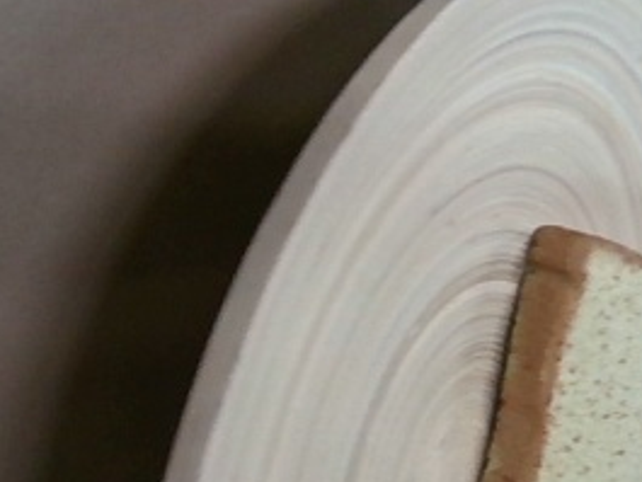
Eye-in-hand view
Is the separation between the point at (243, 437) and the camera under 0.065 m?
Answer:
no
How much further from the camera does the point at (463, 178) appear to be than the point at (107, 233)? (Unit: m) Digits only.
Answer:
0.058
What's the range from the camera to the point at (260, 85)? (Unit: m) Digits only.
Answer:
0.196
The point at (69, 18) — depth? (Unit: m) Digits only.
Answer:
0.157
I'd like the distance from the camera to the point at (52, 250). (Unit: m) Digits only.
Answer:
0.158
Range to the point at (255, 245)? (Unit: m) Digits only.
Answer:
0.148
